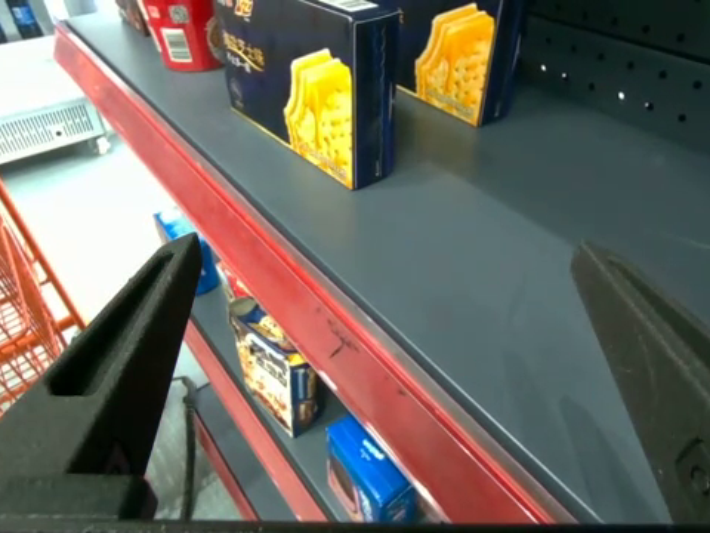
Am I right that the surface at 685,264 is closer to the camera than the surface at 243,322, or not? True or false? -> True
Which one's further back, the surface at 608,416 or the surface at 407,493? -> It's the surface at 407,493.
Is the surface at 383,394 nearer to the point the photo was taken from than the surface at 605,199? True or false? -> True
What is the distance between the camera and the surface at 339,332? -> It's about 22.8 centimetres away.
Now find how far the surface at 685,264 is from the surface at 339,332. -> Close to 17.7 centimetres.
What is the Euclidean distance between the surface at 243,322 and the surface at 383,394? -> Just about 39.3 centimetres.
